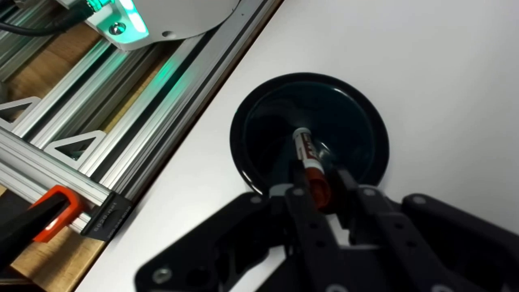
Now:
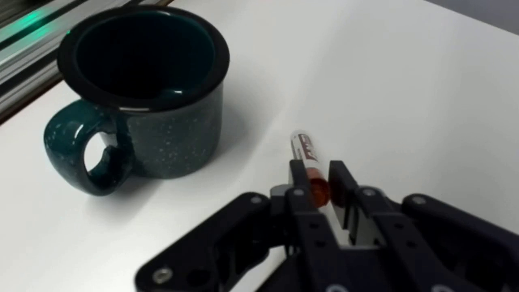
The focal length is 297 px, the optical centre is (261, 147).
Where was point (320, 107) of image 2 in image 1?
[447, 134]
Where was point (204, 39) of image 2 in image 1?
[356, 109]
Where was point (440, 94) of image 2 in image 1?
out of view
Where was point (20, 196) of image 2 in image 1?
hidden
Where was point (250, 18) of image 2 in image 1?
[356, 26]
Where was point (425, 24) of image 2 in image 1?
out of view
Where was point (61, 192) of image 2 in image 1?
hidden
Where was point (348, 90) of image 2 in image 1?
[476, 110]
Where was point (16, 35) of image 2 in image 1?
[158, 94]
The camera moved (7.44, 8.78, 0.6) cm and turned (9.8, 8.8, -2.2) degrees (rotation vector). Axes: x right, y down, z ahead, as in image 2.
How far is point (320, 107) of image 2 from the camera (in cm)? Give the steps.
Same point in image 1: (447, 134)
Lens distortion: small
Without the rotation = (447, 134) rotated by (-9.8, -8.8, 2.2) degrees = (389, 190)
Shift in y = 190 - 107 = 83 px
Pixels from centre = 190 - 147 = 43 px
Depth = (focal length · move down - pixels from centre · move ahead) / shift = (297 · 8.78 - 43 · 0.6) / 83 = (2607.66 - 25.8) / 83 = 2581.86 / 83 = 31.1 cm
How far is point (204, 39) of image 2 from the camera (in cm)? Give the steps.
Same point in image 1: (356, 109)
Lens distortion: small
Without the rotation = (356, 109) rotated by (-9.8, -8.8, 2.2) degrees = (308, 163)
Shift in y = 163 - 39 = 124 px
Pixels from centre = 163 - 147 = 16 px
Depth = (focal length · move down - pixels from centre · move ahead) / shift = (297 · 8.78 - 16 · 0.6) / 124 = (2607.66 - 9.6) / 124 = 2598.06 / 124 = 21.0 cm
